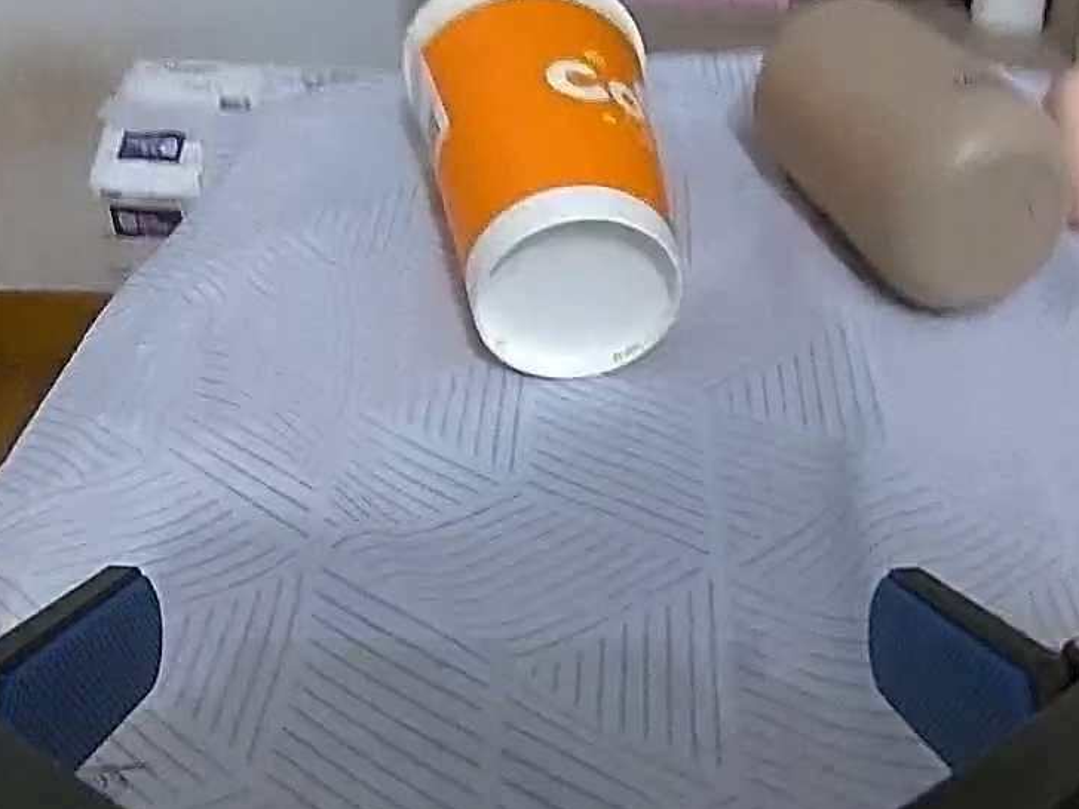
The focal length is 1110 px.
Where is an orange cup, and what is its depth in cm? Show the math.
Location: (527, 63)
Edge pixels: (439, 189), (658, 150)
Size in the image = sqrt((658 - 439)^2 + (189 - 150)^2) = 222 px
True size ≈ 6.6 cm
Distance from the camera = focal length * true size / size in the image = 1110 * 6.6 / 222 = 33.0 cm
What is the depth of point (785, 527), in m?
0.268
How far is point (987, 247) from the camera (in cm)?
31.8
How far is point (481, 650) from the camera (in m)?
0.241
